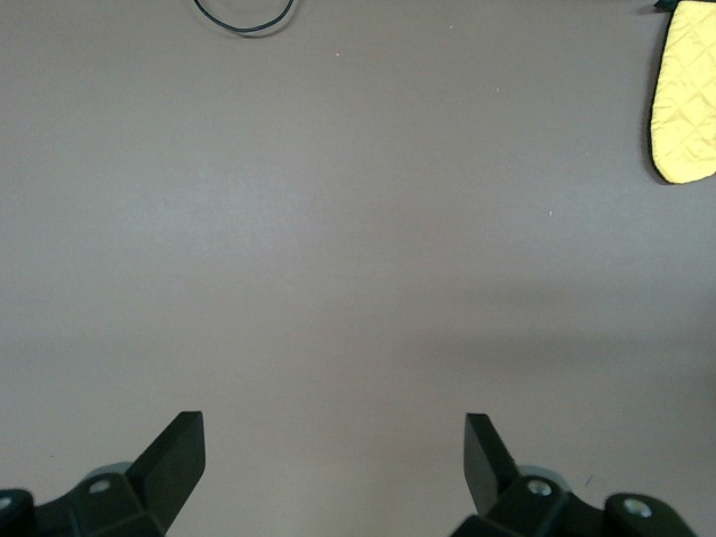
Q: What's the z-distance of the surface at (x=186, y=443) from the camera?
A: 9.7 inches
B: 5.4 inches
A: B: 5.4 inches
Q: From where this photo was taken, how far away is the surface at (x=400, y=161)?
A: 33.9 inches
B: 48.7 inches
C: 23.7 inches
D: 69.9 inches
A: C: 23.7 inches
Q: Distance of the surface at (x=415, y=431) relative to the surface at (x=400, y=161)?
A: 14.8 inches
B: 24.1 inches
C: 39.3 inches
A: A: 14.8 inches
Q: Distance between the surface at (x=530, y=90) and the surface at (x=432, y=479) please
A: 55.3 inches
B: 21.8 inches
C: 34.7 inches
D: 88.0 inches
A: B: 21.8 inches
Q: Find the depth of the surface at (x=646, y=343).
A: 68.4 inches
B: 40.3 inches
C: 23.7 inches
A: C: 23.7 inches
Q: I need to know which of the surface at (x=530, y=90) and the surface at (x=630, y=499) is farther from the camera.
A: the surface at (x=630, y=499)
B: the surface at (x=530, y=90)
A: B: the surface at (x=530, y=90)
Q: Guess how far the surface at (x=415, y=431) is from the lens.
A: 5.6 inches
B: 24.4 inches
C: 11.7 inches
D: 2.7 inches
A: B: 24.4 inches
